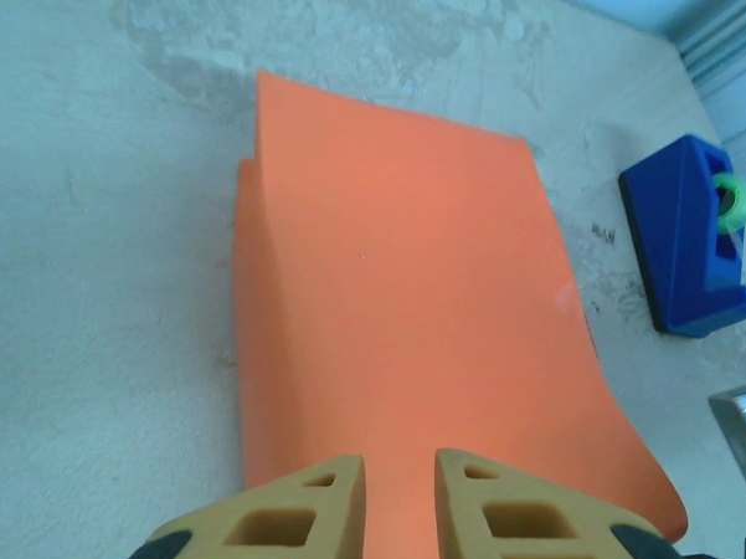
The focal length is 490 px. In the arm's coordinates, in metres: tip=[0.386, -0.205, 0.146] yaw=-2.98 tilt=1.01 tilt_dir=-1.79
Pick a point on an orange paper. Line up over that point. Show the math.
Orange paper: pixel (410, 317)
Spot straight below the gripper: (232, 497)
Gap right in the picture ≈ 0.043 m
Gap up in the picture ≈ 0.065 m
Picture right, in the arm's axes = (cos(yaw), sin(yaw)) = (cos(-2.98), sin(-2.98)) = (-0.987, -0.161)
Picture up, in the arm's axes = (-sin(yaw), cos(yaw)) = (0.161, -0.987)
Move = gap right · picture right + gap up · picture up = 0.043 · (-0.987, -0.161) + 0.065 · (0.161, -0.987) = (-0.032, -0.071) m
New position = tip + move = (0.386, -0.205) + (-0.032, -0.071) = (0.354, -0.276) m
Length of the move = √((-0.032)² + (-0.071)²) = 0.078 m
Lined up before moving (within 0.02 m)? 0.078 ≥ 0.02, so no
